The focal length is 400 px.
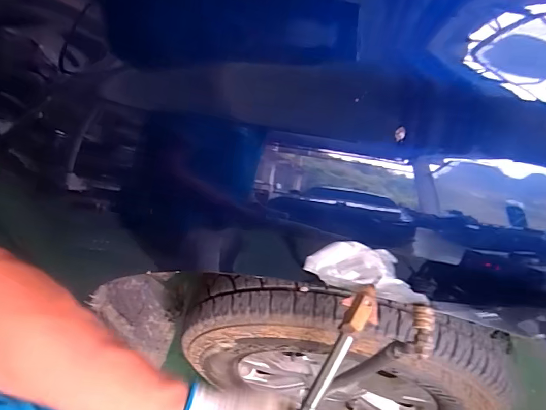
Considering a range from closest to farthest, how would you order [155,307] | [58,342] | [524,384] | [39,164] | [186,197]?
[58,342]
[186,197]
[39,164]
[155,307]
[524,384]

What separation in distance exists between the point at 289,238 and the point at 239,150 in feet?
0.546

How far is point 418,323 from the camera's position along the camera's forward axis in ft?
1.418

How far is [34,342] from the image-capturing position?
32.9 centimetres

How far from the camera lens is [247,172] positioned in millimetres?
557

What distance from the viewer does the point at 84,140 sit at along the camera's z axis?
724 mm

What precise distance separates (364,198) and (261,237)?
0.172m

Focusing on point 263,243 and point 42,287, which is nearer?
point 42,287

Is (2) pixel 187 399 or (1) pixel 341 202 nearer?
(2) pixel 187 399

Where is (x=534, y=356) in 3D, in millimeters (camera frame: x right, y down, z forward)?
(780, 451, 1179)

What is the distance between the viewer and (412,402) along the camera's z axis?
2.699 ft

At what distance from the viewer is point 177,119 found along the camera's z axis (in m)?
0.693

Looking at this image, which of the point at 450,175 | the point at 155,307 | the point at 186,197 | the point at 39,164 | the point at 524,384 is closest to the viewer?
the point at 450,175

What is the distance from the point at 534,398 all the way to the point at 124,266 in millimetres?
1224

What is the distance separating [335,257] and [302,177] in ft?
0.667

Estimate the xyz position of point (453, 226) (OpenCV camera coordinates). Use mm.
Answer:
(244, 29, 536)

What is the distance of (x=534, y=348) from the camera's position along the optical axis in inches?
46.17

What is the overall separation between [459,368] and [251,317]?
0.351 m

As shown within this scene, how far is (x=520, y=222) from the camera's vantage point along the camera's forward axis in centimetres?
53.5

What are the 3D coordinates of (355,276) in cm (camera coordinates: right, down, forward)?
(9.1, 7.9, 44.0)

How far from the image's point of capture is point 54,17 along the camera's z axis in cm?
110.7

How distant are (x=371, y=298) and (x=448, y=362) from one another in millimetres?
317
